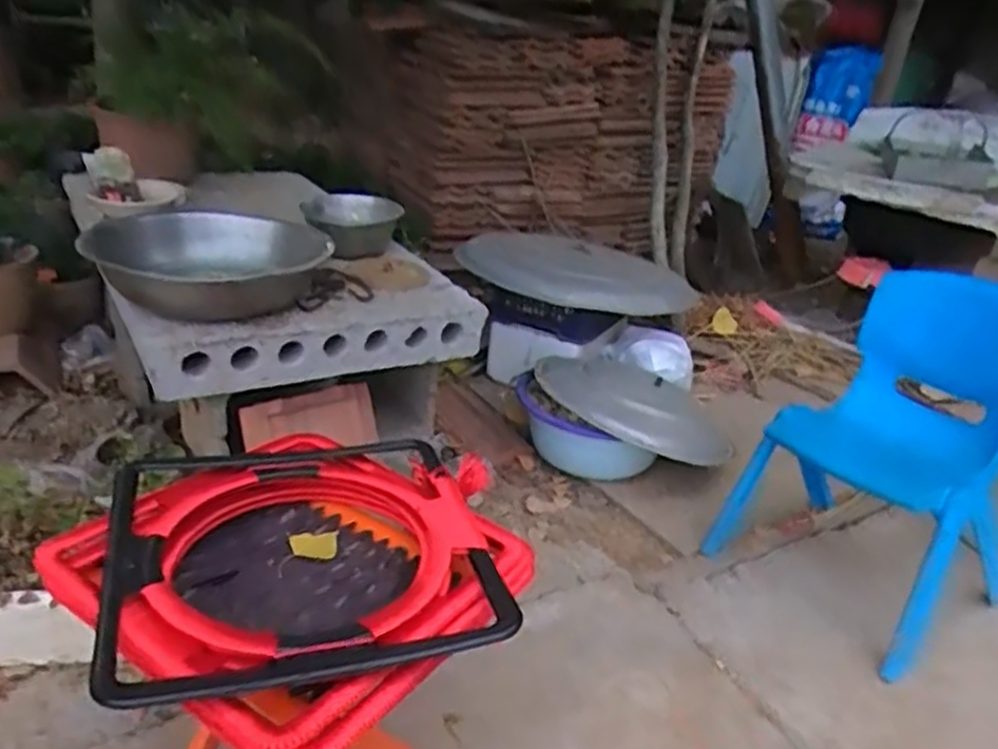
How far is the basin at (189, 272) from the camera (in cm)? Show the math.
Opposite edges: (75, 246), (330, 257)
Actual span: about 36.2 cm
Span in pixels = sqrt((330 - 75)^2 + (257 - 246)^2) = 255 px
Focal length: about 780 px
Distance from the camera = focal length * actual span / span in pixels = 780 * 36.2 / 255 = 110.7 cm
